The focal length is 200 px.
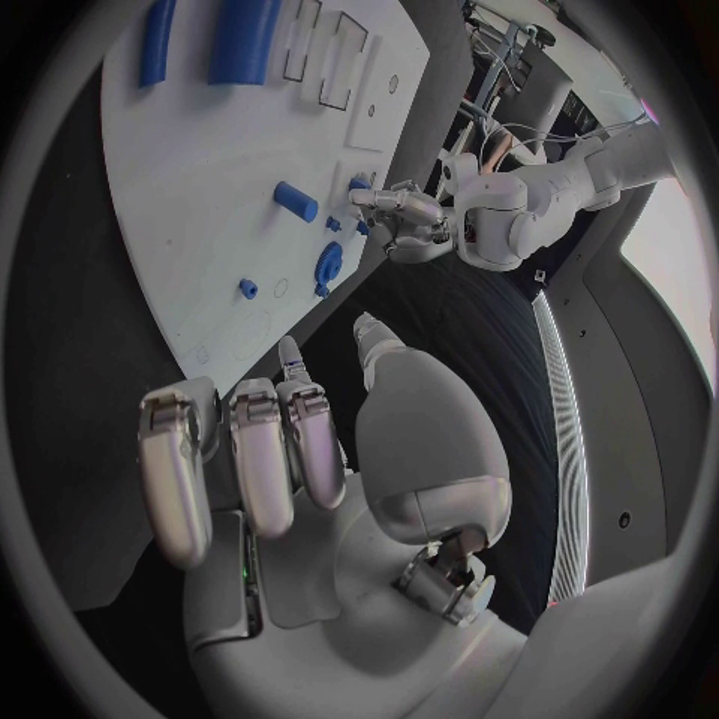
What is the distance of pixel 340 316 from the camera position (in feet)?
2.727

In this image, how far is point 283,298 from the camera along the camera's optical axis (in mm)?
262

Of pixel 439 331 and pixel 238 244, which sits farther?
pixel 439 331

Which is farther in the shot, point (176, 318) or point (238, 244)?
point (238, 244)

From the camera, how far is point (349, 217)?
29.7 cm

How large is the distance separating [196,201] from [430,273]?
148.9 cm

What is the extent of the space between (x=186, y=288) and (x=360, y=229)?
0.304 m

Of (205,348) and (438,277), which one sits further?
(438,277)

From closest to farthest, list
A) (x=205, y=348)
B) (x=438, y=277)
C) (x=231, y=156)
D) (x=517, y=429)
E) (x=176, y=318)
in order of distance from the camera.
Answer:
(x=231, y=156)
(x=176, y=318)
(x=205, y=348)
(x=517, y=429)
(x=438, y=277)

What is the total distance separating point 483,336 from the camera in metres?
1.174

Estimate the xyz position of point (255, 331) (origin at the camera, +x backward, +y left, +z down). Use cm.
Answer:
(-23.9, 12.7, -2.8)

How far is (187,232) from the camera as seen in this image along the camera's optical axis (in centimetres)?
9.2

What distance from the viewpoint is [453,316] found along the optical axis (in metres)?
1.159

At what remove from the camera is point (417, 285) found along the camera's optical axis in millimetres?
1194

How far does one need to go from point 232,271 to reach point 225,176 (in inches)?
2.56

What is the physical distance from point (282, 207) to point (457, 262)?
1.984 m

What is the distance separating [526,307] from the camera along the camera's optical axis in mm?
2056

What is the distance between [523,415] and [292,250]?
4.392 feet

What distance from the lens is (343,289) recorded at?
1.595 feet

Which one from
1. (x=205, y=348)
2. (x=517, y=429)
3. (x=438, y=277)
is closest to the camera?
(x=205, y=348)

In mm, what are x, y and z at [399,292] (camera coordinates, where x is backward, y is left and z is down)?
(-1076, -248, -296)

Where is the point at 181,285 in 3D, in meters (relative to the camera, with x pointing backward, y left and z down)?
(-0.106, 0.120, -0.041)
